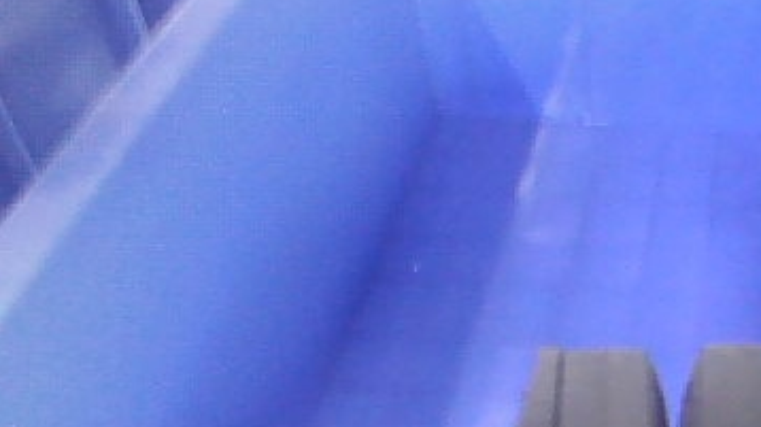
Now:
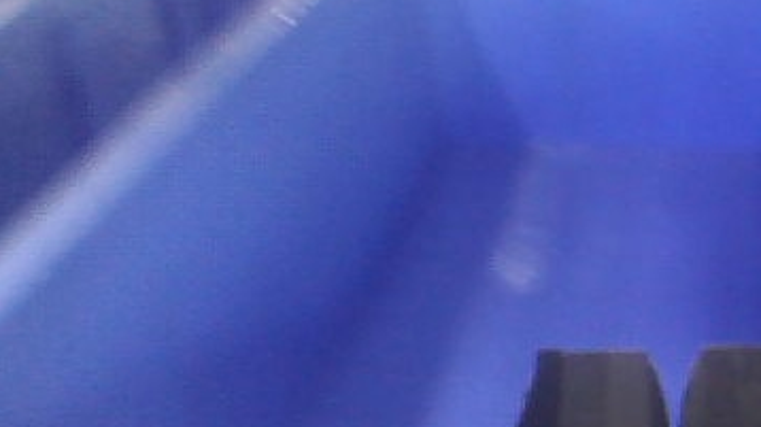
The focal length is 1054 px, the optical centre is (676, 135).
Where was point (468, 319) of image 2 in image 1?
[456, 375]
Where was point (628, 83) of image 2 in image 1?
[653, 47]
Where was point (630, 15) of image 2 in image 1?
out of view
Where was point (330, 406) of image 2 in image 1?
out of view
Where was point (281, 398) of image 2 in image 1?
out of view
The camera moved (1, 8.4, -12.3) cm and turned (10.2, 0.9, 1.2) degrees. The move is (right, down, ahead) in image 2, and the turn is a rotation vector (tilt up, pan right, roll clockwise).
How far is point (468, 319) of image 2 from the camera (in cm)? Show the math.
In image 1: (456, 375)
Lens distortion: small
With the camera's turn undone = (456, 375) rotated by (-10.2, -0.9, -1.2) degrees = (432, 589)
Disparity in y = 589 - 319 = 270 px
Pixels from centre = 589 - 135 = 454 px
Depth = (focal length * move down - pixels from centre * move ahead) / disparity = (1054 * 8.4 - 454 * (-12.3)) / 270 = (8853.6 - (-5584.2)) / 270 = 14437.8 / 270 = 53.5 cm
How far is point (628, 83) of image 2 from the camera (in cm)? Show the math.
In image 1: (653, 47)
Lens distortion: small
With the camera's turn undone = (653, 47) rotated by (-10.2, -0.9, -1.2) degrees = (636, 236)
Disparity in y = 236 - 83 = 153 px
Pixels from centre = 236 - 135 = 101 px
Depth = (focal length * move down - pixels from centre * move ahead) / disparity = (1054 * 8.4 - 101 * (-12.3)) / 153 = (8853.6 - (-1242.3)) / 153 = 10095.9 / 153 = 66.0 cm
